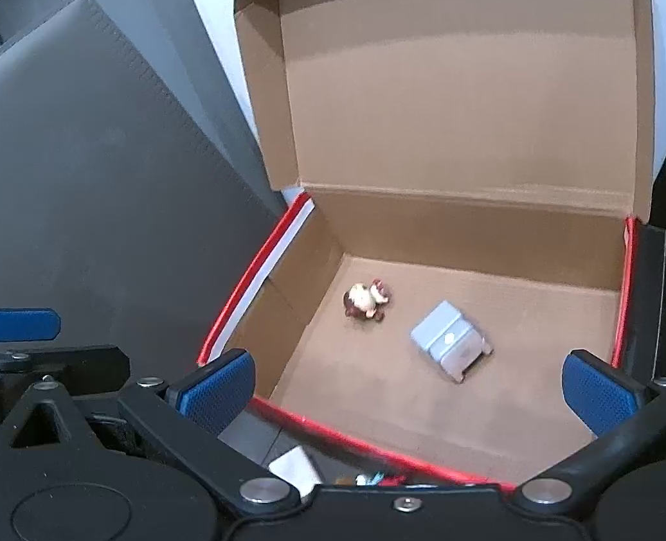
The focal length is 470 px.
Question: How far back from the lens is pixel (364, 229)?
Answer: 48 cm

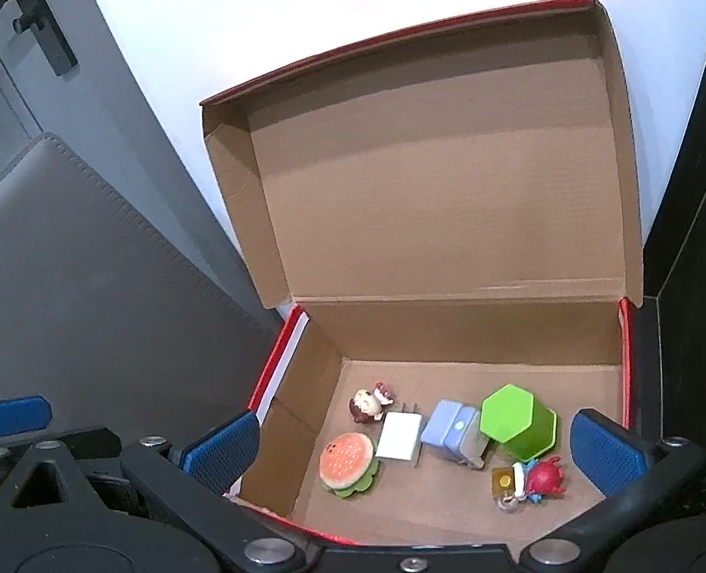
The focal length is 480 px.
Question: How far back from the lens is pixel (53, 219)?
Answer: 36 cm

